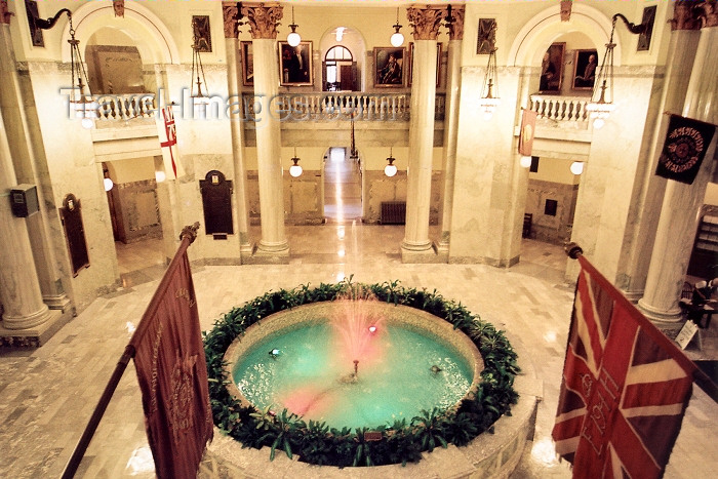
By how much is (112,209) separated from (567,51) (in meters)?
15.4

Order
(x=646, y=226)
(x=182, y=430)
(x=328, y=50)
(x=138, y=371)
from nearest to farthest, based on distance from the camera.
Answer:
(x=138, y=371) < (x=182, y=430) < (x=646, y=226) < (x=328, y=50)

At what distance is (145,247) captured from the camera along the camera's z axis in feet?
51.6

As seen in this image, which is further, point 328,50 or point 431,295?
point 328,50

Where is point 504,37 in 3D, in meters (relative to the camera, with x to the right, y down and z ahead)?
(3.61, -5.03, 12.44)

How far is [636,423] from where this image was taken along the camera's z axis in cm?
384

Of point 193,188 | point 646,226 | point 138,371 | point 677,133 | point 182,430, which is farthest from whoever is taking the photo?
point 193,188

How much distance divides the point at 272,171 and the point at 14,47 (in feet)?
20.4

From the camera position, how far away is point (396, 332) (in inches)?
390

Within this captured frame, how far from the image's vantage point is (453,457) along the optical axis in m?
6.18

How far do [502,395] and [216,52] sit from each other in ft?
34.2

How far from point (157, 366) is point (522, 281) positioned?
1103 cm

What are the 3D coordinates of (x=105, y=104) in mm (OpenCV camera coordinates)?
(-6353, -3388, 12508)

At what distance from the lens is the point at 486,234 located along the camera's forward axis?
46.1 ft

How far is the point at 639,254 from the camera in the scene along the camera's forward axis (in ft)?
37.1

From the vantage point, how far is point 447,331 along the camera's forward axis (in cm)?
923

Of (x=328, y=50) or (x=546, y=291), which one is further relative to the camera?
(x=328, y=50)

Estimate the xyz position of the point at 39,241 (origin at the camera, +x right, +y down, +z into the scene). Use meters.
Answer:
(-6.70, 0.04, 10.48)

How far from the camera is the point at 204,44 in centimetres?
1243

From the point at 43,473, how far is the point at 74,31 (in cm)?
850

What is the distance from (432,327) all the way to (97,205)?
8246 millimetres

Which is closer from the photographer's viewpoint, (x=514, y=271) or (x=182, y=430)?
(x=182, y=430)

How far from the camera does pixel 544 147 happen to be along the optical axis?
42.0 feet
